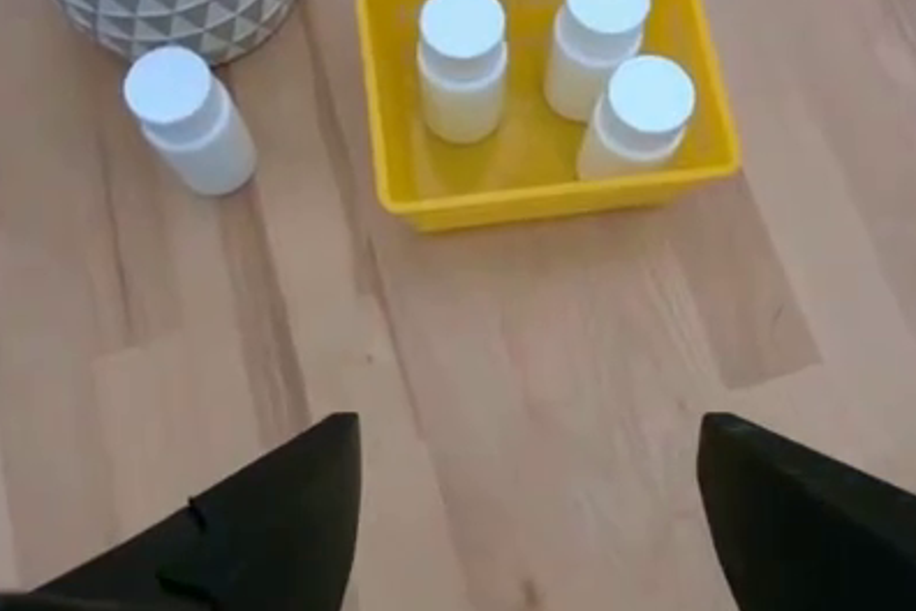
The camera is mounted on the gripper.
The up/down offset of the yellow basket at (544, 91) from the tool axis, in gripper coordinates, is 3 centimetres up.
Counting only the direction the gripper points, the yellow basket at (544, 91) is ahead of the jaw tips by 29 centimetres.
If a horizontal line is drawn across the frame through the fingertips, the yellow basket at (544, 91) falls above it.
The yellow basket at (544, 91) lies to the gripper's right.
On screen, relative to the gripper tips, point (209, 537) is lower.
